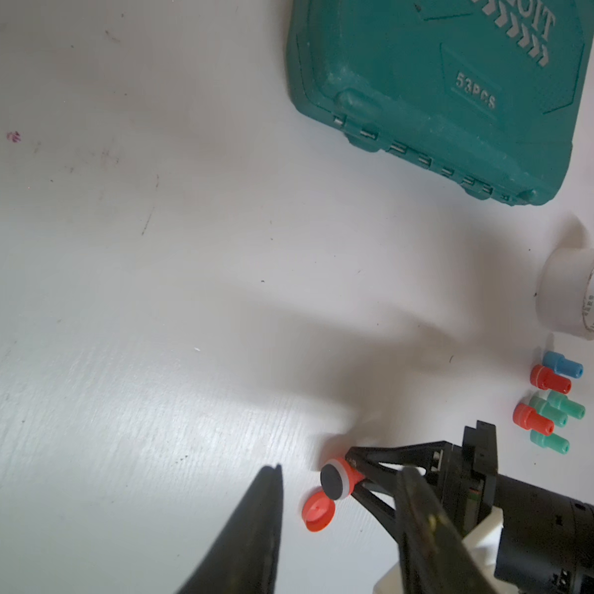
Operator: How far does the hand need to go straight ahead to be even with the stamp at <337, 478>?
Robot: 10.4 cm
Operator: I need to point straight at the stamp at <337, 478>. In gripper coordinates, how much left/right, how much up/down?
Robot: 0.2 cm to the left and 14.2 cm down
